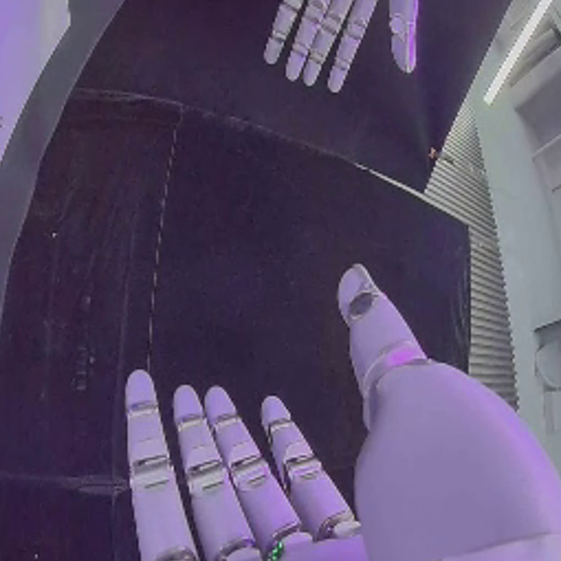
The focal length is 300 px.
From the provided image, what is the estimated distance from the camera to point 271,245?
32.71 inches

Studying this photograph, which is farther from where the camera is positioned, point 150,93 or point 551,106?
point 551,106

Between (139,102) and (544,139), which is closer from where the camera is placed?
(139,102)

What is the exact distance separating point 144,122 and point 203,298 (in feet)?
1.48

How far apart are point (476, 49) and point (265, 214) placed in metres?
0.93

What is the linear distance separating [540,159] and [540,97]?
19.24 inches

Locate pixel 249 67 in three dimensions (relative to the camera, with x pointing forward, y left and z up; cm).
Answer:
(85.1, 11.8, 51.4)

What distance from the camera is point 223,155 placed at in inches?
34.71

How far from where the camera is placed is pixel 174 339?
742 mm

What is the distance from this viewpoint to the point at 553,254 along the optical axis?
68.05 inches

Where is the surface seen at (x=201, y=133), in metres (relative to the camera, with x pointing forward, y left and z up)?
(0.868, 0.245, 0.350)

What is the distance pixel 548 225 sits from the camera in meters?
1.82

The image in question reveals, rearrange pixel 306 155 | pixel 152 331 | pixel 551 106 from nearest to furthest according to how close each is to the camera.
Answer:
pixel 152 331 → pixel 306 155 → pixel 551 106

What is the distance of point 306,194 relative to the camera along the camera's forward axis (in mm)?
924

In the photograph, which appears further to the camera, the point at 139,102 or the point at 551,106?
the point at 551,106

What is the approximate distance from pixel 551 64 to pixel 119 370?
342.9cm

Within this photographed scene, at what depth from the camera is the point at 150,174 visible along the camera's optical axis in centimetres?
82.3

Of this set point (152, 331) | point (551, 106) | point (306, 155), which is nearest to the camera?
point (152, 331)

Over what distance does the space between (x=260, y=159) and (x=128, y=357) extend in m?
0.58

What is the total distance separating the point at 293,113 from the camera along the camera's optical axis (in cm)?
93.3

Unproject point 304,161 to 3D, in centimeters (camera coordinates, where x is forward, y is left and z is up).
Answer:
(94.7, -6.6, 30.6)

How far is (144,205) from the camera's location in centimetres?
81.3

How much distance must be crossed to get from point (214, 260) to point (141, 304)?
219mm
